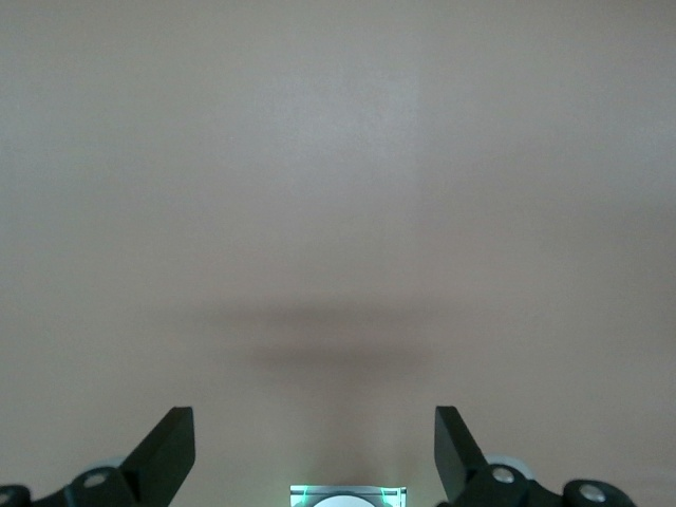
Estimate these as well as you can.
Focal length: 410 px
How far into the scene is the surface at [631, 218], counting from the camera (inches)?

Looks like 23.9 in.

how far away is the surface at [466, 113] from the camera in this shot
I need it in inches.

Depth: 22.9 in.

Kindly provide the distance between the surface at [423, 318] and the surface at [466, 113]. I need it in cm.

Approximately 30.7 cm.

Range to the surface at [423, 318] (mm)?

Looks like 629 mm.

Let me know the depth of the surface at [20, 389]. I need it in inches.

Roughly 25.3 in from the viewpoint.

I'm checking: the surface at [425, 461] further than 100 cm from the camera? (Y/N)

N

